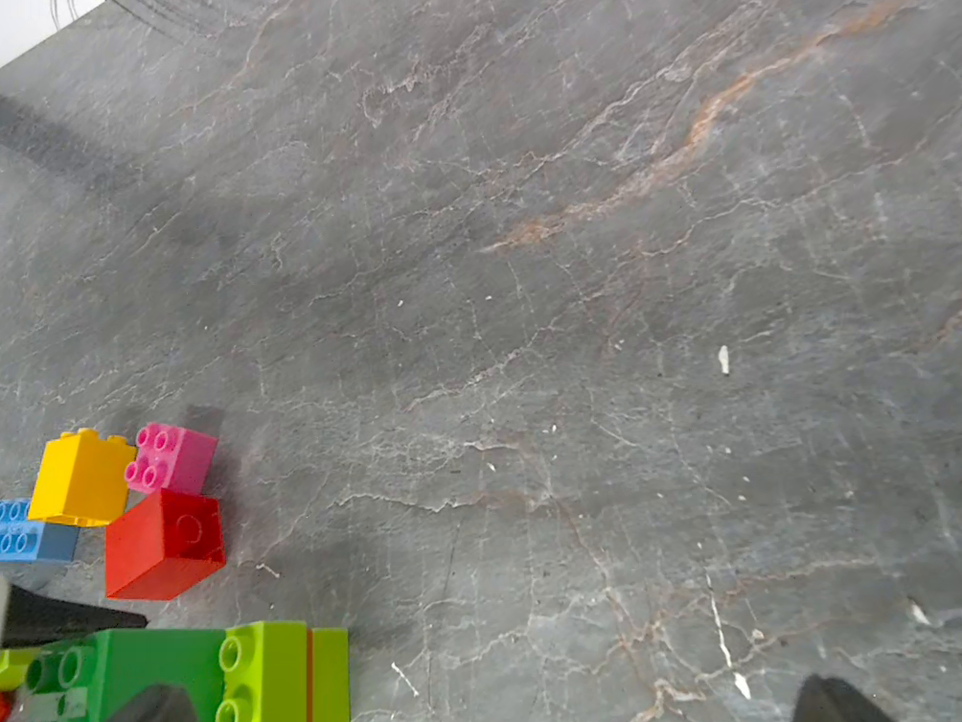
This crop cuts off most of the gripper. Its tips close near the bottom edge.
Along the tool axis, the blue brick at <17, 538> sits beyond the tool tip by 0.204 meters.
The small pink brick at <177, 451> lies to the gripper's left.
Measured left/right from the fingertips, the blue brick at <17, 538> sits 0.261 meters left.
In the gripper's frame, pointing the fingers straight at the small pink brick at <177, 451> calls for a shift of 0.153 meters left and 0.091 meters down.
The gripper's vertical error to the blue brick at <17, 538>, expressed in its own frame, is 0.155 meters down.
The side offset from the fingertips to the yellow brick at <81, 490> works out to 0.212 meters left.
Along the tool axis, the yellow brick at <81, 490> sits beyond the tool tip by 0.198 meters.
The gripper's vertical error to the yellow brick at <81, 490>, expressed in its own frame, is 0.120 meters down.
